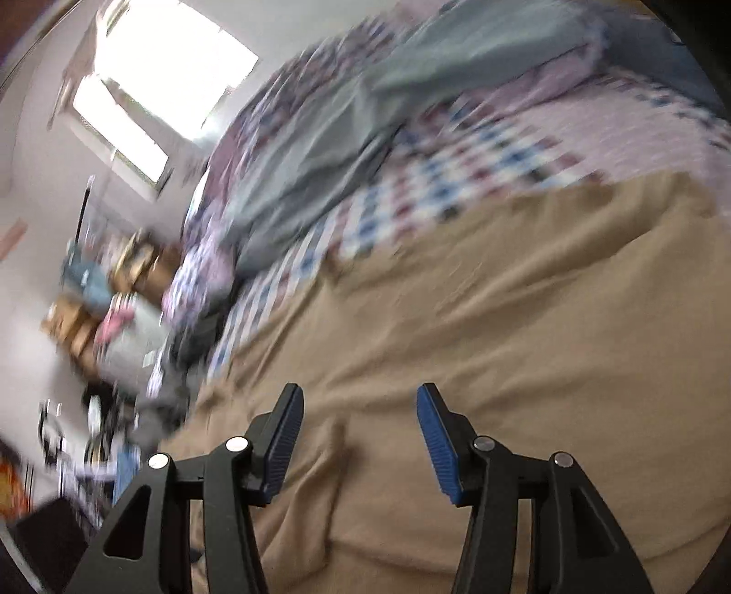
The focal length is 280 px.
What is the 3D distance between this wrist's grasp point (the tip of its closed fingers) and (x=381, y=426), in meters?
0.04

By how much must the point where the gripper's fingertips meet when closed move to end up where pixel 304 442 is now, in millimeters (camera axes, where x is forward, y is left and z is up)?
(53, 41, -52)

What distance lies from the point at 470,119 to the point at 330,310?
15.22 inches

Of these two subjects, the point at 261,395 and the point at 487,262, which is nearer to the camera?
the point at 487,262

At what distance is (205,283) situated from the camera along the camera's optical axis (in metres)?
0.65

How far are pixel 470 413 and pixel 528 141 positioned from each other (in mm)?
314

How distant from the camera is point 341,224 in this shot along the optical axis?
39.3cm

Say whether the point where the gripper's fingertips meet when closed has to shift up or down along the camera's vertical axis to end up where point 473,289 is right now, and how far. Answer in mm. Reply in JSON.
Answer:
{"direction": "up", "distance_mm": 56}

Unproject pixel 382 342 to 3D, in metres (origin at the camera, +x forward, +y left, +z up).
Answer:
(0.203, -0.015, -0.018)

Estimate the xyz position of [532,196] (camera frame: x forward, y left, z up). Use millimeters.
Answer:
(188, -144, 102)

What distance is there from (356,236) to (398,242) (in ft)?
0.27

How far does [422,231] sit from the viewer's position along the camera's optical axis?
259 millimetres

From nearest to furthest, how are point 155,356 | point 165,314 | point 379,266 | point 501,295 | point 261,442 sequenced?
point 261,442, point 501,295, point 379,266, point 165,314, point 155,356

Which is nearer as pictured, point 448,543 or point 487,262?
point 448,543

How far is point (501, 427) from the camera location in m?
0.11

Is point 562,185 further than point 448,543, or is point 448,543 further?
point 562,185

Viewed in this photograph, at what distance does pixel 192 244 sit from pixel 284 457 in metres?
1.03

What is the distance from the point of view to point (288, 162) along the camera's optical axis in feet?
1.77

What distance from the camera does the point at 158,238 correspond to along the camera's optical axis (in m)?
1.36

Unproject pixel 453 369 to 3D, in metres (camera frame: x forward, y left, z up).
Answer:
(0.151, -0.052, -0.030)

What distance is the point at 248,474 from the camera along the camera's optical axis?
70mm

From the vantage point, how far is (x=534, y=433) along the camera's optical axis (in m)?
0.10

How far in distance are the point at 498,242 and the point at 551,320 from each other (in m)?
0.09

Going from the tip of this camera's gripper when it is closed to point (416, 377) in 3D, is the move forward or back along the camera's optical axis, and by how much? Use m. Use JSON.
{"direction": "forward", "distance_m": 0.035}

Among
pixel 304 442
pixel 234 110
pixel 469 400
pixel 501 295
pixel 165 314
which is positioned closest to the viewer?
pixel 469 400

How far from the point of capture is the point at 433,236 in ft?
0.79

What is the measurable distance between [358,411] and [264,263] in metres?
0.42
